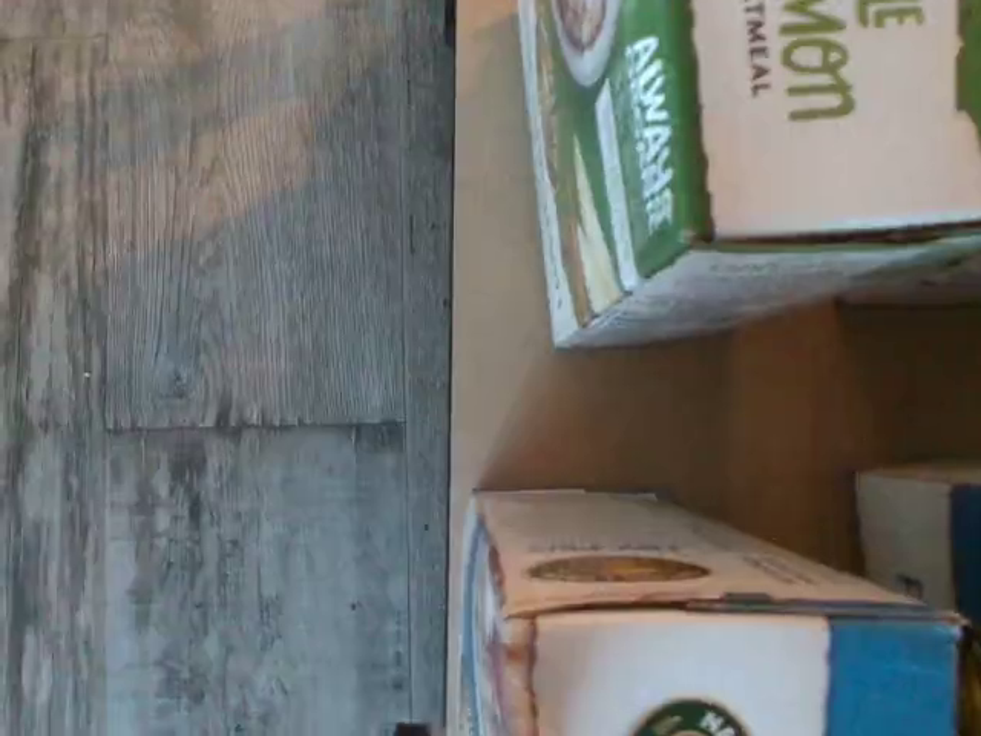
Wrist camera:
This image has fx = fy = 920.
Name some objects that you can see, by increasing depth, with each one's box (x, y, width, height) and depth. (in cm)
white and blue box: [451, 491, 513, 245], 13.2 cm
green oatmeal box: [518, 0, 463, 347], 13.3 cm
white and blue box: [857, 462, 124, 162], 27.6 cm

